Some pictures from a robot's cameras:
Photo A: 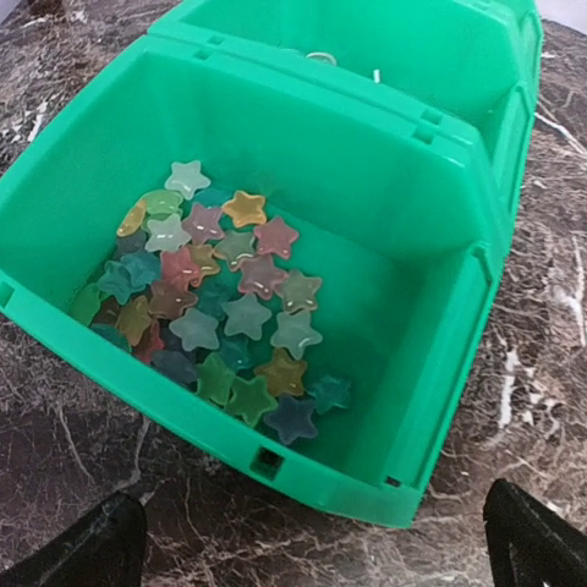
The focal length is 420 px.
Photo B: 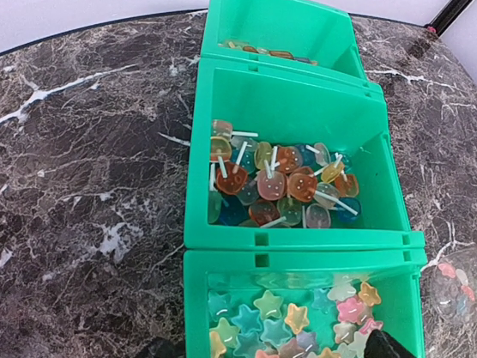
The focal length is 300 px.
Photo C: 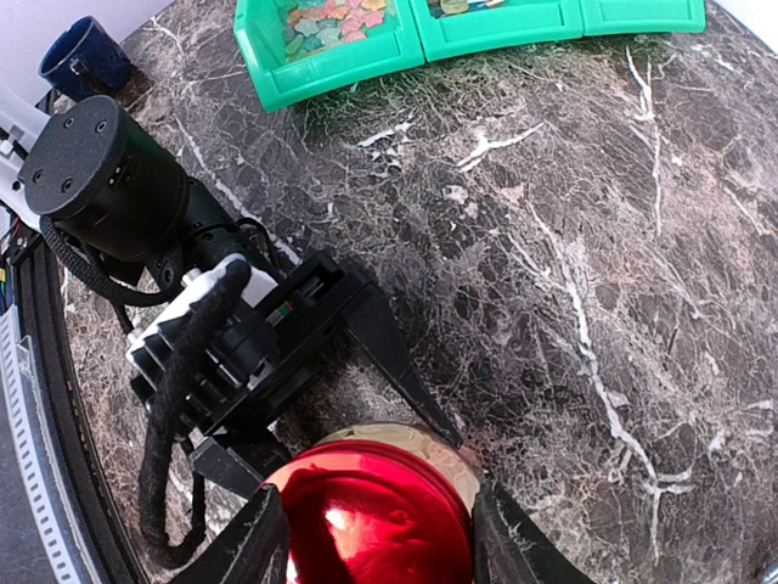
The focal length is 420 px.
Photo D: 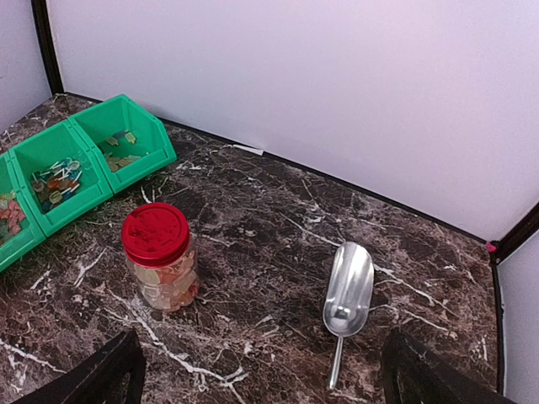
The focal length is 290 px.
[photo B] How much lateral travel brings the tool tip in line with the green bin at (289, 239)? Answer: 0.009 metres right
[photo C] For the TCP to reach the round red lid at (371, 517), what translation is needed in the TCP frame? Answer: 0.002 metres left, 0.001 metres down, 0.004 metres back
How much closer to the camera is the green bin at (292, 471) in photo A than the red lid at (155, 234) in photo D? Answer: 0.148 metres
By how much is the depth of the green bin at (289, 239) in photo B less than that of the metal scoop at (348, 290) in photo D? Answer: 0.174 metres
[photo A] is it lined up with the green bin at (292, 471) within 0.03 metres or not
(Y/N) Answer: Y
